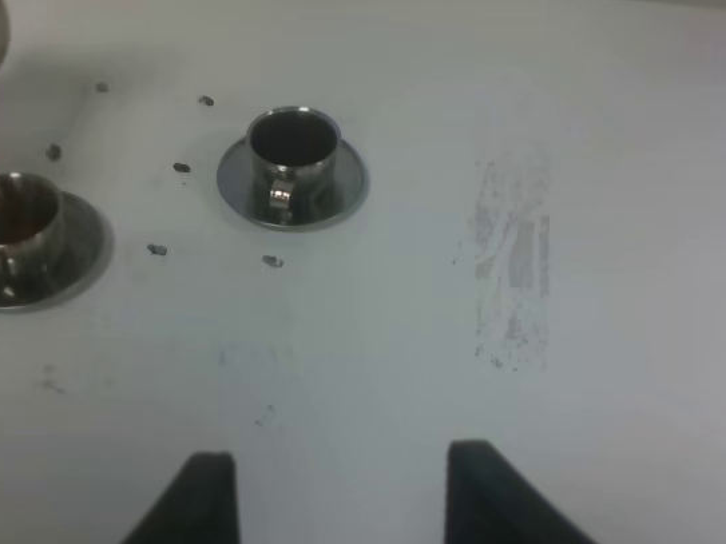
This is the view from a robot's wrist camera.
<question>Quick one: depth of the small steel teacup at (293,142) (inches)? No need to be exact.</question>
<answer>20 in</answer>
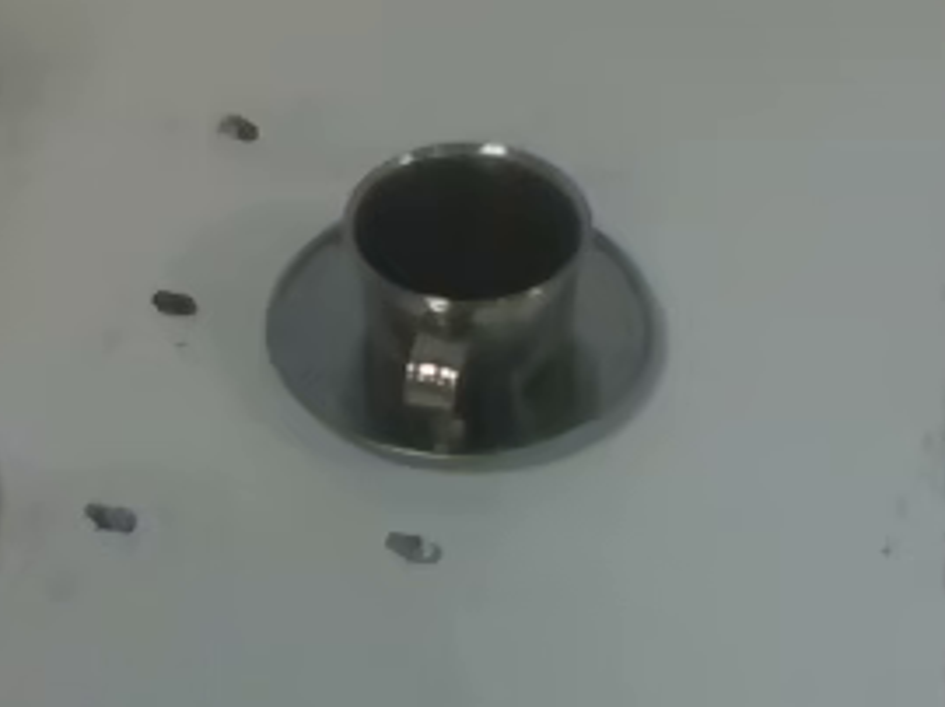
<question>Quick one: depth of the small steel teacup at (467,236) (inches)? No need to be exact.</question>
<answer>20 in</answer>
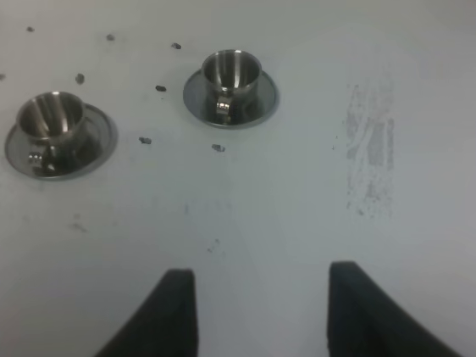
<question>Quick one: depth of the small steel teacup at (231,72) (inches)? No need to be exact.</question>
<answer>20 in</answer>
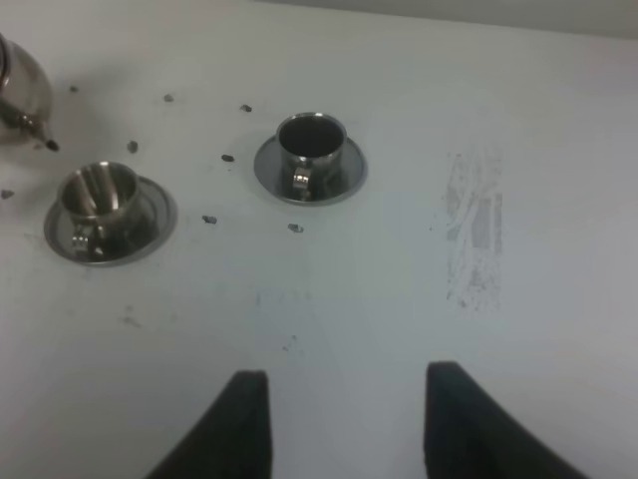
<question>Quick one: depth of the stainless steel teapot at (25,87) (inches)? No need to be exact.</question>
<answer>17 in</answer>
